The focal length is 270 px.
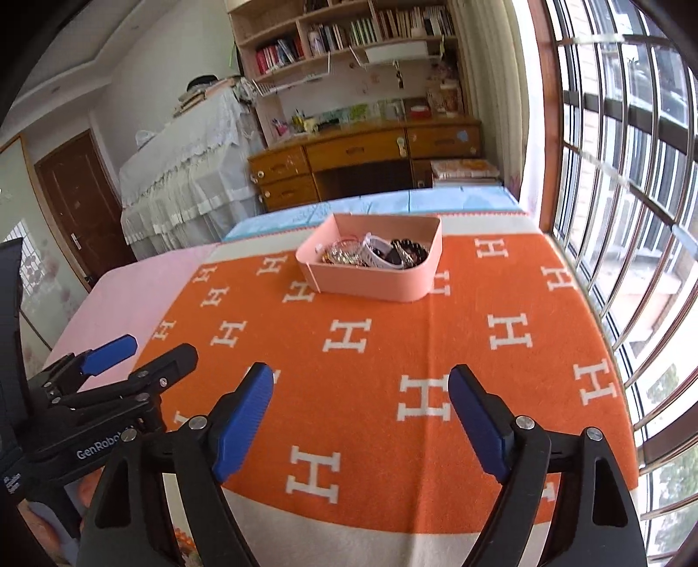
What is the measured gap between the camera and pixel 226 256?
0.512m

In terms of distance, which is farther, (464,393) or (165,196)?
(165,196)

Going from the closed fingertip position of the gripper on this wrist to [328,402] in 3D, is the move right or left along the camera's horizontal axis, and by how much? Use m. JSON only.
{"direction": "left", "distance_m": 0.031}

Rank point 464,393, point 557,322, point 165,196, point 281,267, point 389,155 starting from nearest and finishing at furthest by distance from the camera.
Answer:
point 464,393, point 557,322, point 281,267, point 389,155, point 165,196

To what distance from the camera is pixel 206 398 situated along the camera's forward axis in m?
0.261

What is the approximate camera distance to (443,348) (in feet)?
0.821

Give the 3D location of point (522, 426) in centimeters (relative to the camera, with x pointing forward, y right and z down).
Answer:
(6.8, 5.3, 4.1)

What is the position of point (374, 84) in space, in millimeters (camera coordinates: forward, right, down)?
(1273, 87, -1338)

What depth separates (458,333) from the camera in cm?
25.9

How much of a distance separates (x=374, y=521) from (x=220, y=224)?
167.6 cm

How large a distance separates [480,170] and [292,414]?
3.273 feet

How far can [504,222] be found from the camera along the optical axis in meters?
0.387

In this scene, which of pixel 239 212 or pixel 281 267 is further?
pixel 239 212

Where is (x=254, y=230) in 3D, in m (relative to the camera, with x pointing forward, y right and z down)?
(0.581, -0.250, -0.162)

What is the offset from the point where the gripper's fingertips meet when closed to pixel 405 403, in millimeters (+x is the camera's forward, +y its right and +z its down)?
(89, 38, 55)

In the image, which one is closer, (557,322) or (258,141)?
(557,322)

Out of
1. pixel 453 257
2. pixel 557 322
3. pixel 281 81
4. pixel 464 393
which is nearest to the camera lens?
pixel 464 393

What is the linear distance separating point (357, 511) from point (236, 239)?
574mm

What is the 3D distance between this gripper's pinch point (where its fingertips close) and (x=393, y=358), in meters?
0.132

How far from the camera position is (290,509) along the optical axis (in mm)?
163

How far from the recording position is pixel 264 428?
225mm

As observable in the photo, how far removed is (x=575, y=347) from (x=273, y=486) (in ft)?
1.036

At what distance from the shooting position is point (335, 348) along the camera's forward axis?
280 millimetres

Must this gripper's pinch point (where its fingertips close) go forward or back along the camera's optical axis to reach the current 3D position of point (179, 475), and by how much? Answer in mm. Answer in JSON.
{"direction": "back", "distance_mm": 81}

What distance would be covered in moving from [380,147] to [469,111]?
0.543 m

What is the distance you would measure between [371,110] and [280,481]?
1.832 meters

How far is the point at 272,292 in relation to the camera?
1.240 feet
